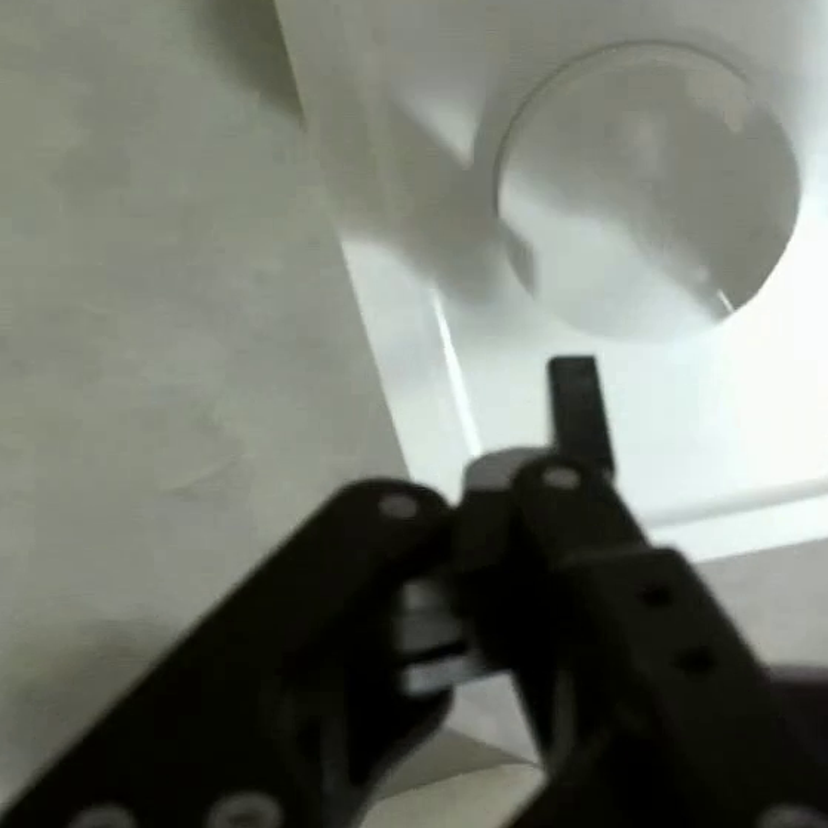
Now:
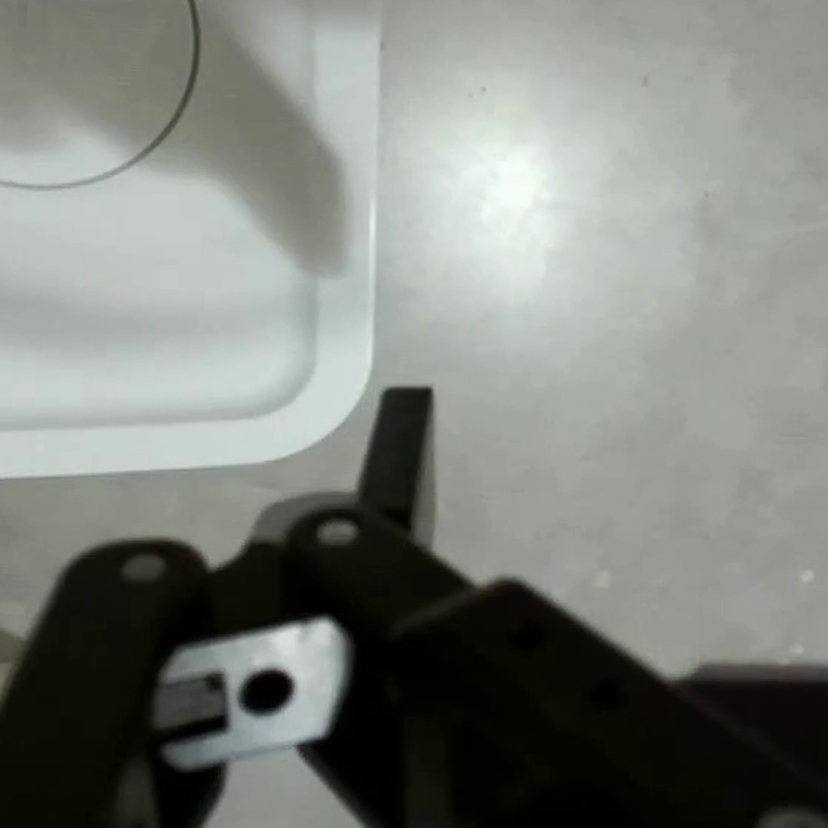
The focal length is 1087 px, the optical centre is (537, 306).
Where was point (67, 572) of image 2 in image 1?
on the gripper
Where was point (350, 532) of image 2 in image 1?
on the gripper
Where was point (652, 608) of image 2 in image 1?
out of view
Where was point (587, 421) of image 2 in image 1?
out of view
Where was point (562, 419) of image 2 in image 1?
out of view
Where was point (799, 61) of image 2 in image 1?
out of view
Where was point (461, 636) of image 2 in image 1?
on the gripper
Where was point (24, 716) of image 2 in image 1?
on the gripper
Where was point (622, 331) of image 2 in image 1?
out of view
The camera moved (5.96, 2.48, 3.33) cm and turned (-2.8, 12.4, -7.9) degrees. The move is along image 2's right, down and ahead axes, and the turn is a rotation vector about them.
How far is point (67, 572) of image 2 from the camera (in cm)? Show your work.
Match in image 1: it moves with the camera, so can't triangulate
Depth ≈ 10.7 cm
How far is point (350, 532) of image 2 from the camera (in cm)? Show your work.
Match in image 1: it moves with the camera, so can't triangulate
Depth ≈ 11.5 cm
